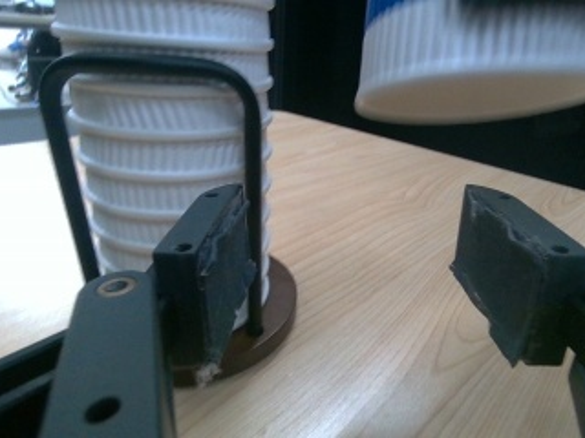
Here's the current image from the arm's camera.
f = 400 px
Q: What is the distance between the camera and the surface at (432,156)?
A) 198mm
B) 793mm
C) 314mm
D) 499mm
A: D) 499mm
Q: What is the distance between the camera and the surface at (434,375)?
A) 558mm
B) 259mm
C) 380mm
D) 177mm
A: D) 177mm
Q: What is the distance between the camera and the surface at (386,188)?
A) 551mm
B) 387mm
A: B) 387mm
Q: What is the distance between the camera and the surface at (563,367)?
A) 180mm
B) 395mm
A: A) 180mm
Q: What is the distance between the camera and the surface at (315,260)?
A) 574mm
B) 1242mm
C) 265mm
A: C) 265mm
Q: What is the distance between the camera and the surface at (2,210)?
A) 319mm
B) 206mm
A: A) 319mm
